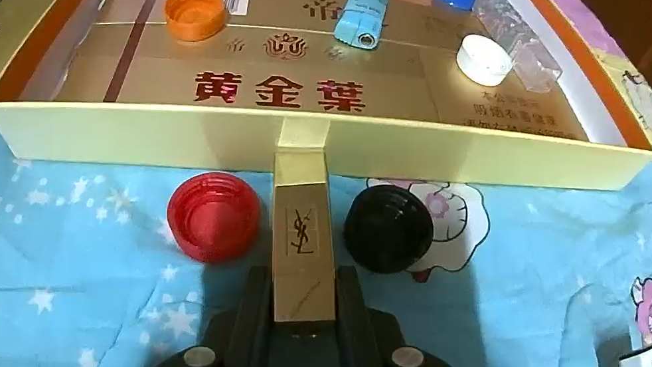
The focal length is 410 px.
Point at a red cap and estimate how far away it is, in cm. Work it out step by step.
Pixel: (214, 216)
Endpoints: (166, 218), (261, 218)
Apparent size = 261 - 166 = 95 px
True size ~ 3.1 cm
Distance = focal length * true size / apparent size = 410 * 3.1 / 95 = 13.4 cm
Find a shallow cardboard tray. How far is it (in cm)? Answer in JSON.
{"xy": [150, 144], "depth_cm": 13.4}
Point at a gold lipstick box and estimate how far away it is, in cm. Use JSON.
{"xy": [301, 241], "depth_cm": 11.9}
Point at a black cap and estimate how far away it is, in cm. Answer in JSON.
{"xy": [387, 228], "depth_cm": 13.2}
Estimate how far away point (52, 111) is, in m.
0.117
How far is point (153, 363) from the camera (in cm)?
10.5
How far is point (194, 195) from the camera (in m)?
0.132
